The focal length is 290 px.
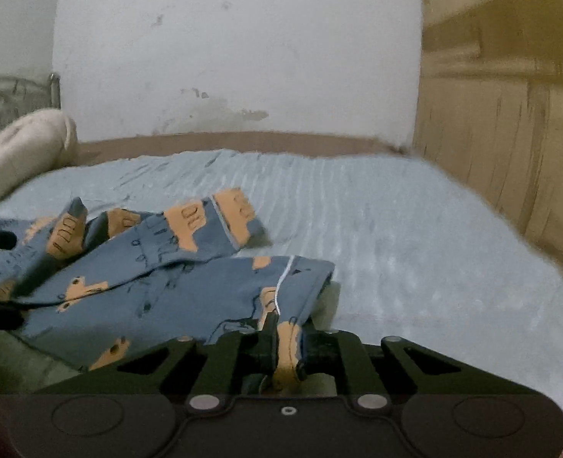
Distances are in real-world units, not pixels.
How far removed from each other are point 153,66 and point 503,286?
1717 mm

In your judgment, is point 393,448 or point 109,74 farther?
point 109,74

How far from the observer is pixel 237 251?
26.0cm

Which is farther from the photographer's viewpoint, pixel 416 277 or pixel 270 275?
pixel 416 277

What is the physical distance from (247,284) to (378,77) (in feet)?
4.405

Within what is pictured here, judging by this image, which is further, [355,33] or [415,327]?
[355,33]

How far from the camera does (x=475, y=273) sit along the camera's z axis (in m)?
0.222

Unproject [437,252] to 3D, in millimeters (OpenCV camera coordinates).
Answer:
(161, 22, 265)

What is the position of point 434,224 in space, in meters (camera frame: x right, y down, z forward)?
(0.193, -0.008, 0.326)

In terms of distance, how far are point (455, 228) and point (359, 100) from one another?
1.134 m

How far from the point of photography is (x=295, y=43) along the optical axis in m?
1.171

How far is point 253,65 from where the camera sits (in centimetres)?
124.9

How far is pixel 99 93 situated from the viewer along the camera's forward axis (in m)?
1.383

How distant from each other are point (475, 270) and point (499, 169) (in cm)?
50.3

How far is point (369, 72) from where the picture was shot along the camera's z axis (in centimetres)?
117.6

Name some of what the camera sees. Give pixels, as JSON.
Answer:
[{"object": "cream rolled pillow", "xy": [18, 148]}, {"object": "metal bed rail", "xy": [13, 89]}]

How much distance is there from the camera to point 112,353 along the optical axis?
128 millimetres

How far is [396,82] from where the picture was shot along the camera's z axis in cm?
117.2
